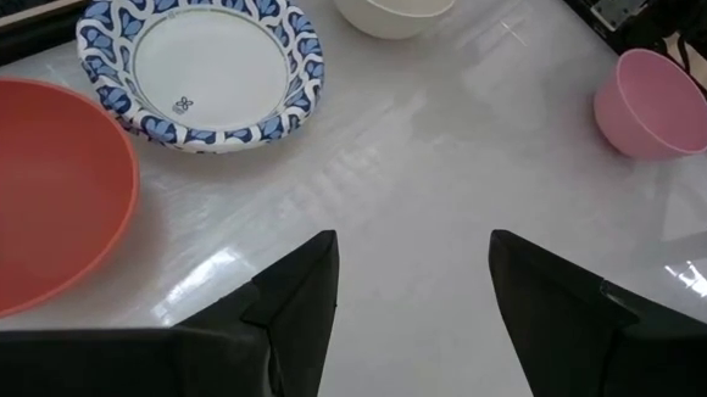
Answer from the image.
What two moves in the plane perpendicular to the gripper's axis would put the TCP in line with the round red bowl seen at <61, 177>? In the end effector's frame, pointing the fingers straight at the round red bowl seen at <61, 177> calls for a shift of 24.3 cm to the left and 3.9 cm down.
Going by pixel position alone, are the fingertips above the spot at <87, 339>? Yes.
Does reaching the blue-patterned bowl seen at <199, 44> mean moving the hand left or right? Left, no doubt.
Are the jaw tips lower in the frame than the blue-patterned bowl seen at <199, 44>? Yes.
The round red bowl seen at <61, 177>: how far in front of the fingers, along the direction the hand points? About 17.4 cm.
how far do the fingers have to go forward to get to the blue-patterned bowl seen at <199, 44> About 28.3 cm.
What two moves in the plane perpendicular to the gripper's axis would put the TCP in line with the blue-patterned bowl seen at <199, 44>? Move 17.4 cm to the left and 5.2 cm up.
